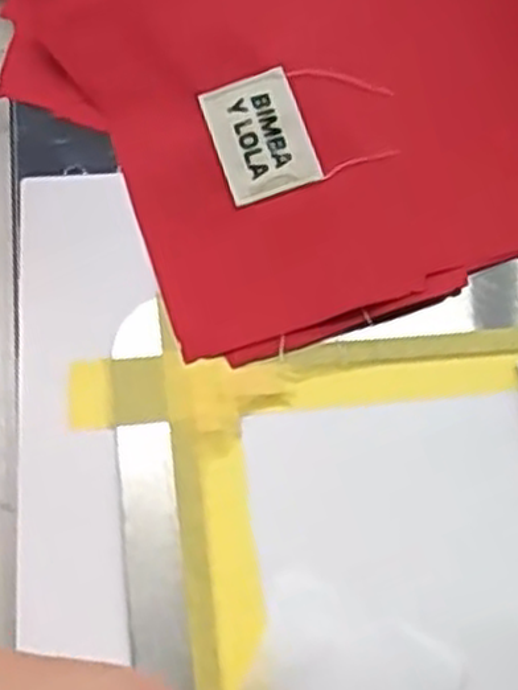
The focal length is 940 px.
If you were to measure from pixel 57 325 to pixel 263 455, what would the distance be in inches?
3.36

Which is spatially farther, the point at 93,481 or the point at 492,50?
the point at 492,50

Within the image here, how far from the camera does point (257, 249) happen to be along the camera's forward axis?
1.120 ft

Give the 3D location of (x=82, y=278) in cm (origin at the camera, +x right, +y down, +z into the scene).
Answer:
(-6.4, -2.4, 33.8)

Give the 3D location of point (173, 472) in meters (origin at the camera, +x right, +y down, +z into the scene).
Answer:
(-0.029, 0.042, 0.317)

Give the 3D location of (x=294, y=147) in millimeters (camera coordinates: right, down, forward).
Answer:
(13, -75, 353)

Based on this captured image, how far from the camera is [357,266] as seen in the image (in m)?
0.341

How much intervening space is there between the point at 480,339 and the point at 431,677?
0.118m

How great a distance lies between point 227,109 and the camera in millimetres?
356

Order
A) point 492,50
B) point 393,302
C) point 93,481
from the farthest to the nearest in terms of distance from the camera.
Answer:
point 492,50 → point 393,302 → point 93,481

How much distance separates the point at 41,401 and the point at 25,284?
0.158ft

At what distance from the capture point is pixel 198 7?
0.371 metres

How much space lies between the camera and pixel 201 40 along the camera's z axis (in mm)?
367

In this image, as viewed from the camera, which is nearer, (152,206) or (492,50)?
(152,206)

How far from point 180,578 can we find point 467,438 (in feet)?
0.360

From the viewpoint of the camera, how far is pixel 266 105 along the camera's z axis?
1.171 ft

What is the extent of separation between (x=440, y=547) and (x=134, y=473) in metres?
0.105

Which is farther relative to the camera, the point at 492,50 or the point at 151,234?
the point at 492,50

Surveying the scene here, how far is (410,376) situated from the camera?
1.112 ft

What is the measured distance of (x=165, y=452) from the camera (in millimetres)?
318

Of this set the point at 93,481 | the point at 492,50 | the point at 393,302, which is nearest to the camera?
the point at 93,481

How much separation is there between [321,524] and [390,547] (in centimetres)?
2.4

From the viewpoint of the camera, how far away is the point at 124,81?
14.45 inches
